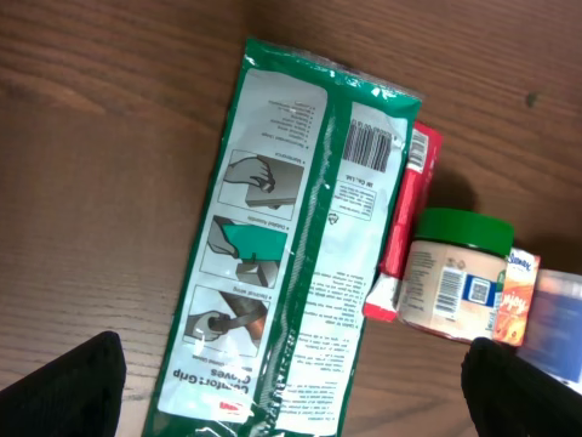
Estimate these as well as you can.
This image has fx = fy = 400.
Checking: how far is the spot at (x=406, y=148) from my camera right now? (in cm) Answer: 29.9 cm.
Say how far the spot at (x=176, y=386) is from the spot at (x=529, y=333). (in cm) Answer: 26.7 cm or so.
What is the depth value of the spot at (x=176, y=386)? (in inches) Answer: Approximately 10.2 in.
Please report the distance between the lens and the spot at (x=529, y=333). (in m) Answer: Estimated at 0.304 m.
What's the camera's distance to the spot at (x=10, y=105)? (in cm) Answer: It's about 25.0 cm away.
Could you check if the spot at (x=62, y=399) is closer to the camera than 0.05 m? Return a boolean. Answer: False
